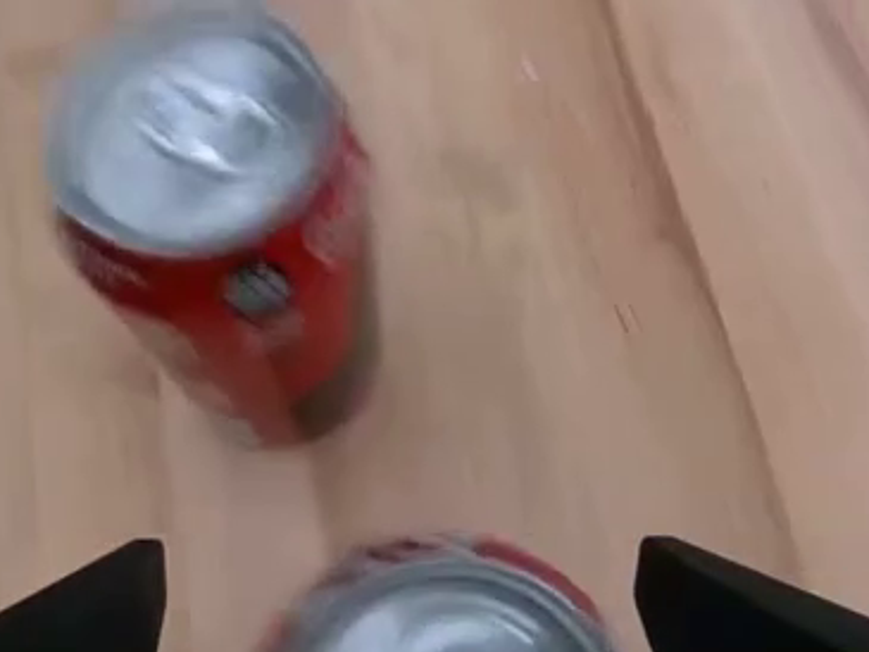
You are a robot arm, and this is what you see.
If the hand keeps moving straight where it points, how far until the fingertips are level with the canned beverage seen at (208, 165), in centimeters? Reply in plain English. The approach-axis offset between the TCP and the canned beverage seen at (208, 165) is 5.1 centimeters.
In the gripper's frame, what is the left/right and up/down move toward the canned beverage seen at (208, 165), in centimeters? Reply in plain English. To center the canned beverage seen at (208, 165) on the tool axis, the gripper moves 3.3 centimeters left and 5.2 centimeters up.
